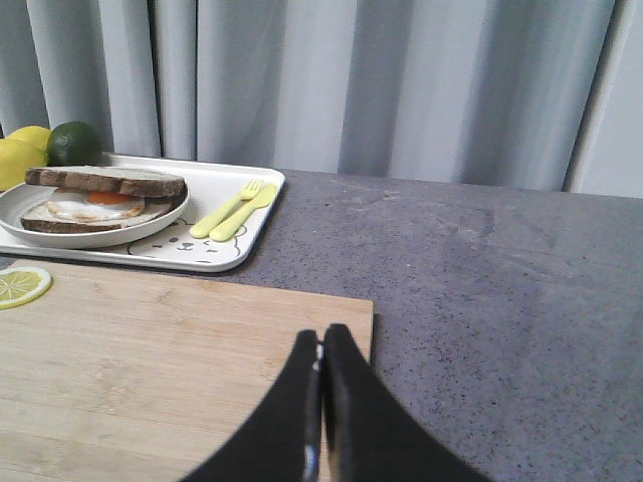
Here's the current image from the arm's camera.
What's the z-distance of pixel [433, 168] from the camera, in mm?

Looks like 741 mm.

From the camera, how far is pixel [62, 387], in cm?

Around 31.9 cm.

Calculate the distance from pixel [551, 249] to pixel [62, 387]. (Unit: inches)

It comes to 19.0 in.

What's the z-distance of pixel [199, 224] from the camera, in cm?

It's about 54.4 cm away.

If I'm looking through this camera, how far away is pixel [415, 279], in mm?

Close to 482 mm.

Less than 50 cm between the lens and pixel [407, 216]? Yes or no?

No

